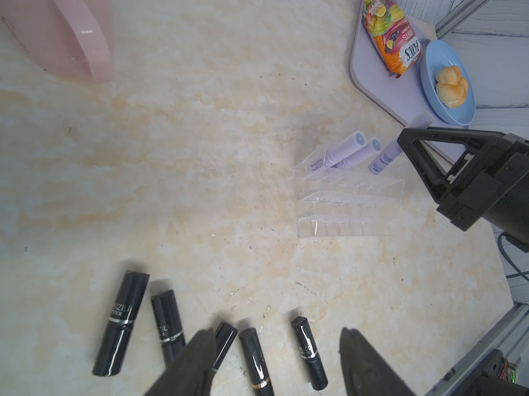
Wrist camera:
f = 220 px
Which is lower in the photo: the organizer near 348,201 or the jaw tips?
The jaw tips.
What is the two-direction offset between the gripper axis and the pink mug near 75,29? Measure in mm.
Left: 118 millimetres, then up: 118 millimetres.
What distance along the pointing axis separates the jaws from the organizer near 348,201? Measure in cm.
About 24.6 centimetres.
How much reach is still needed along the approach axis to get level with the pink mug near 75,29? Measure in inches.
About 4.0 inches.
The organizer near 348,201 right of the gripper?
Yes.
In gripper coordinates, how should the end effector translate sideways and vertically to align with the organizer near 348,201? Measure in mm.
Right: 118 millimetres, then down: 55 millimetres.
